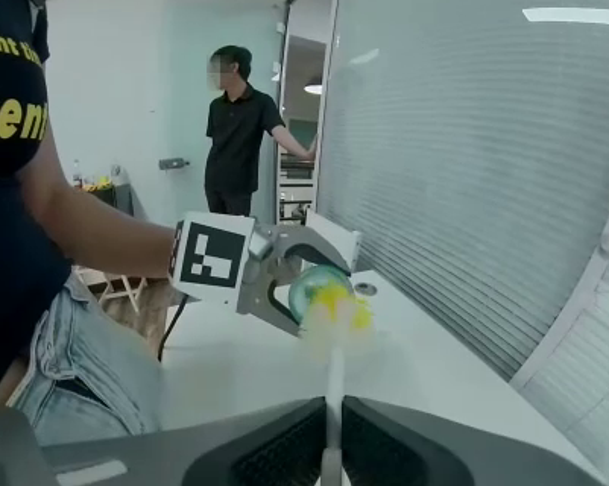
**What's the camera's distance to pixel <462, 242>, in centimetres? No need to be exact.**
48 centimetres.

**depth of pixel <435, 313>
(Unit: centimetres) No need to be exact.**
57 centimetres.

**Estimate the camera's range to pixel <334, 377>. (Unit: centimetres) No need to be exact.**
11 centimetres.

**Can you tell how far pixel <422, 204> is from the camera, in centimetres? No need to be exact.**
59 centimetres.

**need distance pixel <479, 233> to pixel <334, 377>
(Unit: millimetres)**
512 millimetres.

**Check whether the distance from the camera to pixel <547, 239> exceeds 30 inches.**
No.

